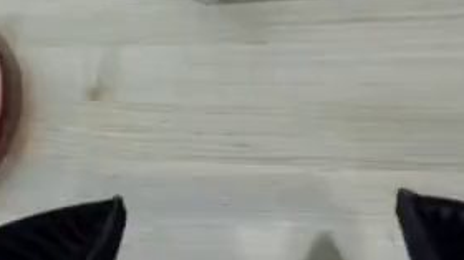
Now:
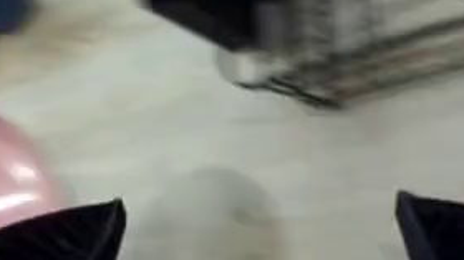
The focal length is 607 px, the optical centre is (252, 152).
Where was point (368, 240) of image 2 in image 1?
[237, 142]
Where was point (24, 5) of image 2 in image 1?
out of view
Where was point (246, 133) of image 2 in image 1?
[118, 7]
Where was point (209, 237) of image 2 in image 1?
[61, 115]
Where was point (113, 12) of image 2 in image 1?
out of view
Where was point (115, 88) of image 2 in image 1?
out of view
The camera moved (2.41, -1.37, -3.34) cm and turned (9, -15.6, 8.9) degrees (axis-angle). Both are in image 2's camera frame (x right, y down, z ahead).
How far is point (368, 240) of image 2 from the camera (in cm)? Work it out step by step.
In image 1: (237, 142)
Lens distortion: small
Without the rotation = (237, 142) rotated by (-9, 15.6, -8.9) degrees = (412, 229)
Disparity in x = 412 - 368 = 44 px
Pixels from centre = 412 - 252 = 160 px
Depth = (focal length · move right - pixels from centre · move ahead) / disparity = (607 · 2.41 - 160 · (-3.34)) / 44 = (1462.87 - (-534.4)) / 44 = 1997.27 / 44 = 45.4 cm
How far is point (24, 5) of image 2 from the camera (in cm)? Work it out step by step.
In image 1: out of view, so can't triangulate
Estimated depth ≈ 79.0 cm
